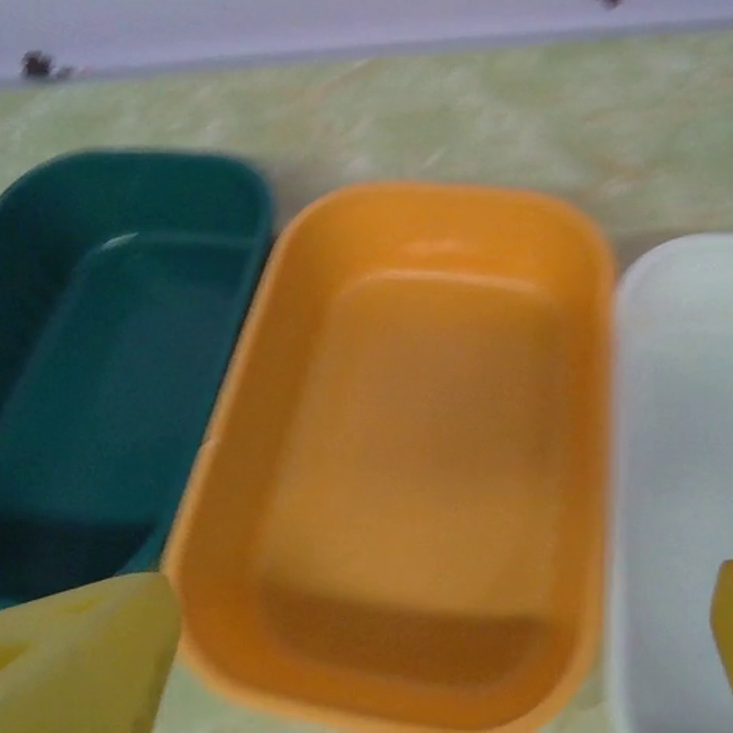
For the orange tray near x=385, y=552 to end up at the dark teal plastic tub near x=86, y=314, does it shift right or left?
left
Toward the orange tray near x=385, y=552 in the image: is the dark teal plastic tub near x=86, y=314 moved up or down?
down
